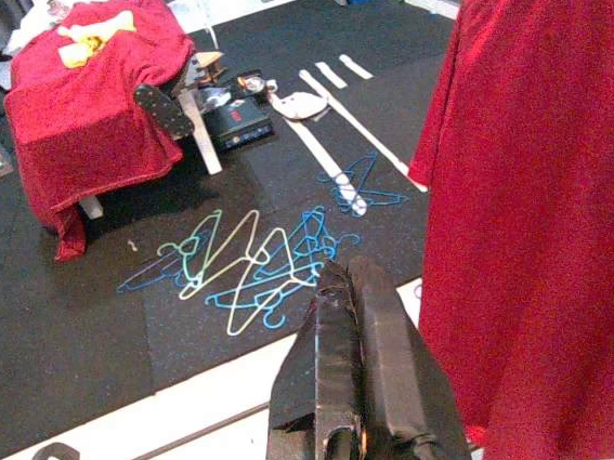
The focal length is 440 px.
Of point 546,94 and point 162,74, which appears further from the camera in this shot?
point 162,74

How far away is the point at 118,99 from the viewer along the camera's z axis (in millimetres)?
1210

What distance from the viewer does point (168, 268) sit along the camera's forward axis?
127.2 cm

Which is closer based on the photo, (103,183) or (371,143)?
(103,183)

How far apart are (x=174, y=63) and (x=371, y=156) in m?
0.671

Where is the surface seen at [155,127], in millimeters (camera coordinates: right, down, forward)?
(-413, -280, 1218)

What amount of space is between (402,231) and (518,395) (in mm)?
687

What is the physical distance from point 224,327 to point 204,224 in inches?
16.15

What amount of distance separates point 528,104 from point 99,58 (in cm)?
120.4

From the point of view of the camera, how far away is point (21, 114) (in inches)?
46.75

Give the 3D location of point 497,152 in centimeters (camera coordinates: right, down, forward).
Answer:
(17.9, -7.3, 42.1)

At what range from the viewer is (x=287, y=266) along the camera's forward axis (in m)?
1.197

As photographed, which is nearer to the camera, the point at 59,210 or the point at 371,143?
the point at 59,210

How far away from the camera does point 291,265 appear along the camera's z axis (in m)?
1.193

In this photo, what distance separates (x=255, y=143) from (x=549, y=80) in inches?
54.29

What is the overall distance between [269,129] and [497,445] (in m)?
1.321

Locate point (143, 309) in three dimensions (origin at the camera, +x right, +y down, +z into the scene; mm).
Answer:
(-434, 211, 1176)

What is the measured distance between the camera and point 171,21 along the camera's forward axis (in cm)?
156.6

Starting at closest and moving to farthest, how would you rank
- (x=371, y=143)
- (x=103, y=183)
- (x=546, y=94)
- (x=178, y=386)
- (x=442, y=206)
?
(x=546, y=94), (x=442, y=206), (x=178, y=386), (x=103, y=183), (x=371, y=143)

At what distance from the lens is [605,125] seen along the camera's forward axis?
0.359 meters

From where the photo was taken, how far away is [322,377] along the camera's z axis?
0.221 feet

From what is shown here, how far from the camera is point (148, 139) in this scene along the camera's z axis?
123.8cm

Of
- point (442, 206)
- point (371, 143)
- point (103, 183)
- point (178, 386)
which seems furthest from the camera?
point (371, 143)
